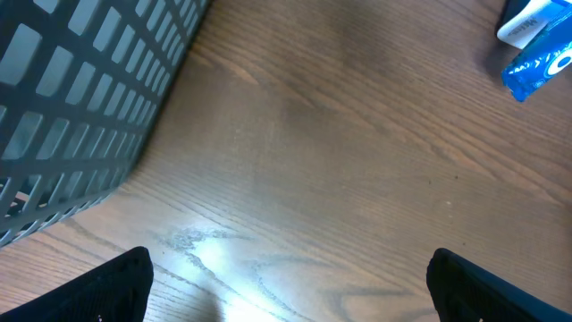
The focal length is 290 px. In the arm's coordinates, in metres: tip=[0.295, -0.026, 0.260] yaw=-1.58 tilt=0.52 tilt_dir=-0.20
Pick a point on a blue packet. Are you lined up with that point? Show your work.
Blue packet: at (545, 57)
Going straight down, the gripper lands at: (263, 199)
Error right in the picture ~ 0.295 m
Error up in the picture ~ 0.159 m
Picture right, in the arm's axes = (cos(yaw), sin(yaw)) = (cos(-1.58), sin(-1.58)) = (-0.009, -1.000)
Picture up, in the arm's axes = (-sin(yaw), cos(yaw)) = (1.000, -0.009)
Move = error right * picture right + error up * picture up = 0.295 * (-0.009, -1.000) + 0.159 * (1.000, -0.009) = (0.156, -0.296) m
Target = tip + move = (0.295, -0.026) + (0.156, -0.296) = (0.451, -0.322) m
Distance to move = sqrt(0.156**2 + (-0.296)**2) = 0.335 m
Lined up (within 0.02 m)? 0.335 >= 0.02, so no
